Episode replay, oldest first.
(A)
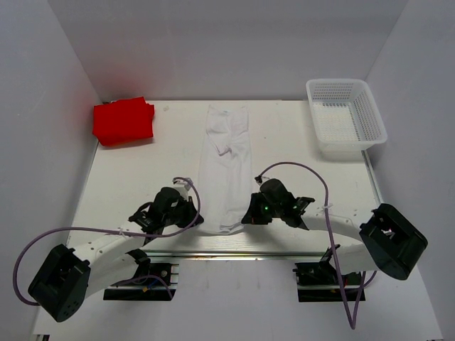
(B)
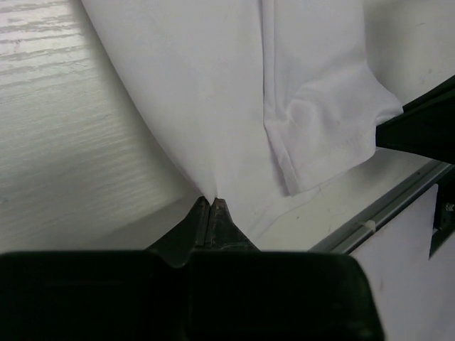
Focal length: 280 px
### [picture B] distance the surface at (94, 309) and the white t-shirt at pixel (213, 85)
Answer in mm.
That's roughly 149 mm.

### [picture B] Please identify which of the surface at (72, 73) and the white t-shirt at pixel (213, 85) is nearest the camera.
That's the surface at (72, 73).

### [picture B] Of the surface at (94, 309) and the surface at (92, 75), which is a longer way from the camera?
The surface at (92, 75) lies farther out.

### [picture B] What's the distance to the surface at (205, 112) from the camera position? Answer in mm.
I'd estimate 163 mm.

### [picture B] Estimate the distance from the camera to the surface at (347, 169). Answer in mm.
The camera is 199 mm from the surface at (347, 169).

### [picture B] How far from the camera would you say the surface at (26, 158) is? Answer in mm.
Its depth is about 126 mm.

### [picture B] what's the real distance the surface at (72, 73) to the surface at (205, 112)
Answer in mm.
Roughly 70 mm.

